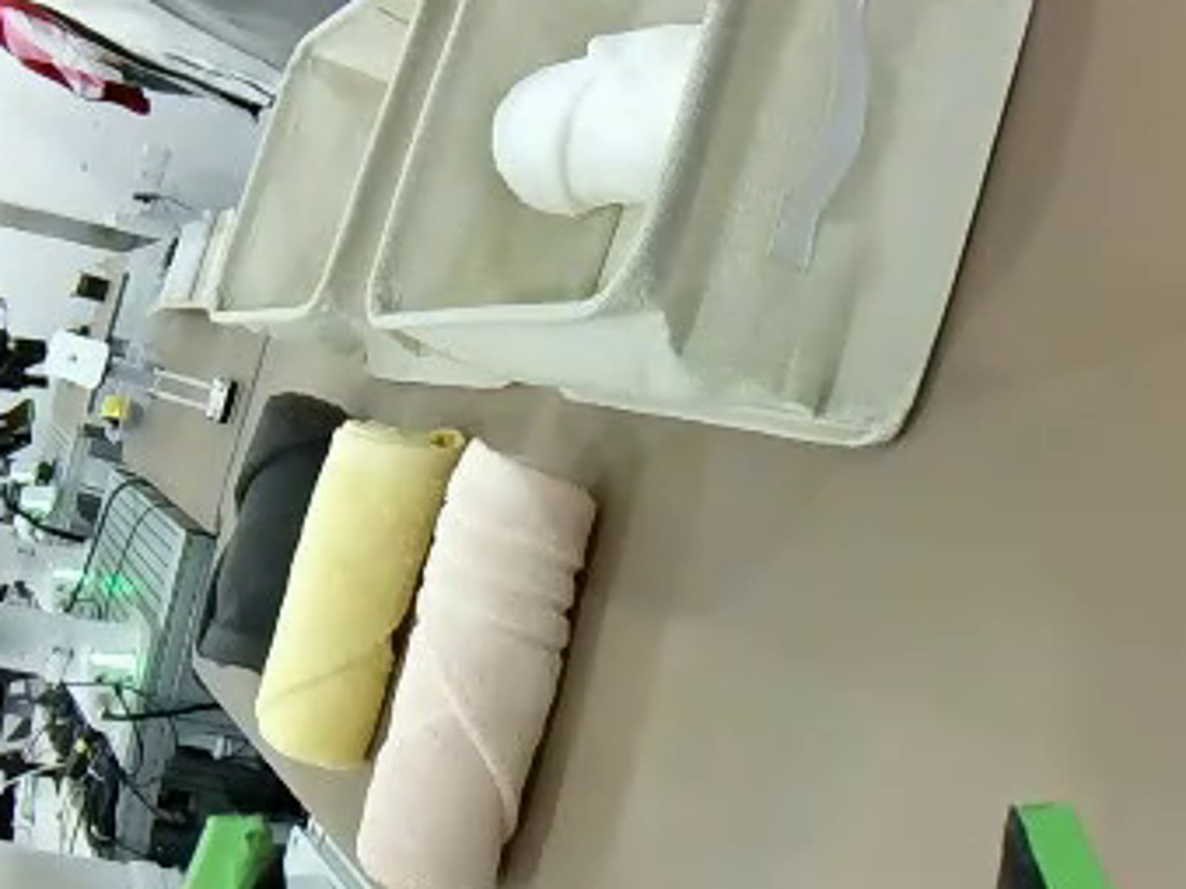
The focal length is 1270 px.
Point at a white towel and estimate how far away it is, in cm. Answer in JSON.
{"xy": [481, 680], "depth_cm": 58.0}
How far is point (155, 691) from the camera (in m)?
2.079
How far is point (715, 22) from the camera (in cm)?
38.4
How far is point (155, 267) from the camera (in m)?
3.036
